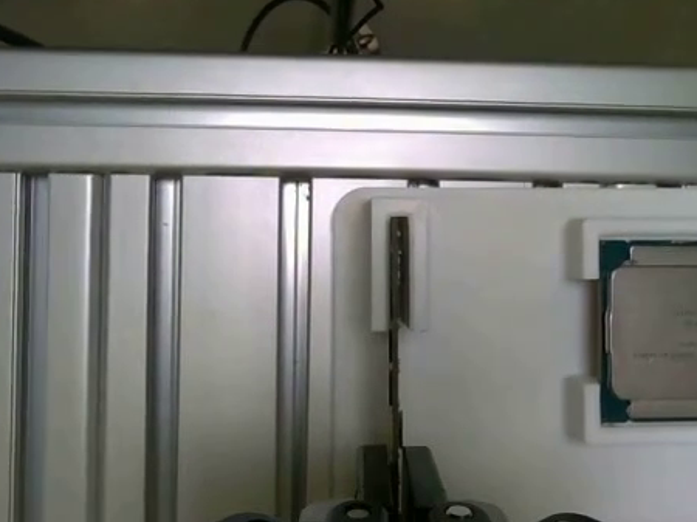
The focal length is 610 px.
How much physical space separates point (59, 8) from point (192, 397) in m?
1.079

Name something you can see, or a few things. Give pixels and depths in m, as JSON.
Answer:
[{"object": "white slotted bracket", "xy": [378, 264], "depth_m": 0.160}, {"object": "processor chip", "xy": [677, 330], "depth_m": 0.173}, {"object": "white fixture", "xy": [507, 479], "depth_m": 0.184}]

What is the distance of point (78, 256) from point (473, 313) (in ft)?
0.398

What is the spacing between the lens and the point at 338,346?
0.609 ft

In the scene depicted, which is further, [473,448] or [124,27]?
[124,27]

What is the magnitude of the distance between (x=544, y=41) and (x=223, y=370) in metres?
1.045

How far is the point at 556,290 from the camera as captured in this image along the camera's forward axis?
0.606ft

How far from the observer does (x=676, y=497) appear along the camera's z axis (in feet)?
0.611

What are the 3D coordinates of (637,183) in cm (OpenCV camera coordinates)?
(9.3, -2.5, 19.5)

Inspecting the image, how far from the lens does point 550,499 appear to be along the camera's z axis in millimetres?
185

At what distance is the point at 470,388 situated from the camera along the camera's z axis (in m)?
0.184

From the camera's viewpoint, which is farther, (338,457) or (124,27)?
(124,27)

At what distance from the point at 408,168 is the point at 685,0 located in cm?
115.4

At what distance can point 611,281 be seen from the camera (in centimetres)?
17.3

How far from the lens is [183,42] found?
1.045 m

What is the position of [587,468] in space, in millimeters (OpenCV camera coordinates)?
(72, 62, 185)

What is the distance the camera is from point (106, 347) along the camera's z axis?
7.37 inches

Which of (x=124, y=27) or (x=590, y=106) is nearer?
(x=590, y=106)
